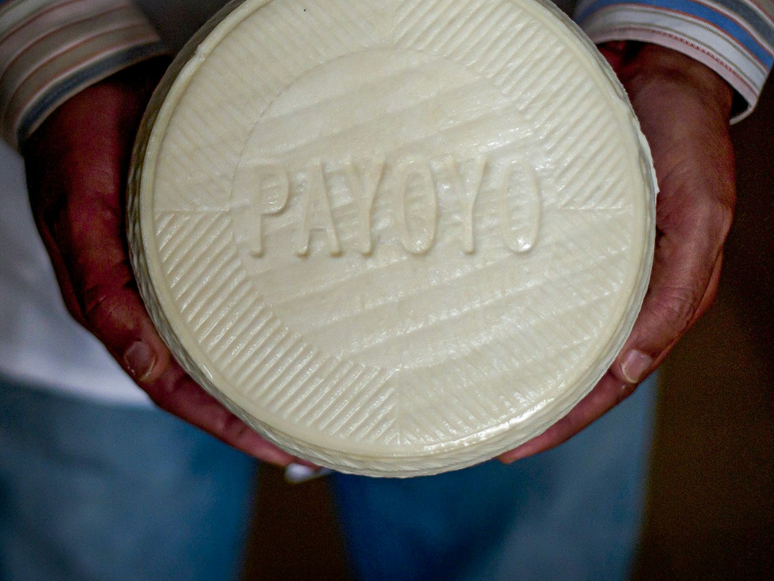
Measured point to point, the round cheese located at [394, 212] and the shirt cuff located at [41, 33] are 16.4 cm apart.
